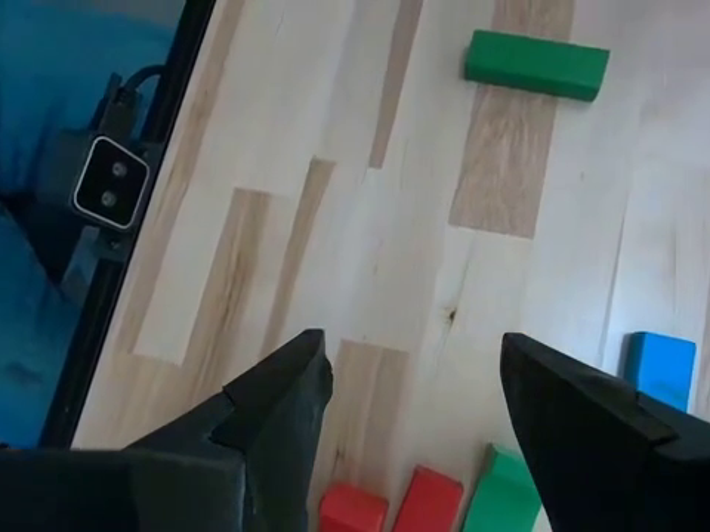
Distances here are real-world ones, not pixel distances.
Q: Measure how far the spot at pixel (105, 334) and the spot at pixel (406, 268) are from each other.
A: I'd say 18 cm.
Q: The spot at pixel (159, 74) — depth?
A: The spot at pixel (159, 74) sits about 32 cm away.
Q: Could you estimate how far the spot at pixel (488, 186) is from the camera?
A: The camera is 26 cm from the spot at pixel (488, 186).
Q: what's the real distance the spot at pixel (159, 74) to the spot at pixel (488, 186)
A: They're about 23 cm apart.
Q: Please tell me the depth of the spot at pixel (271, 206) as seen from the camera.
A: Around 29 cm.
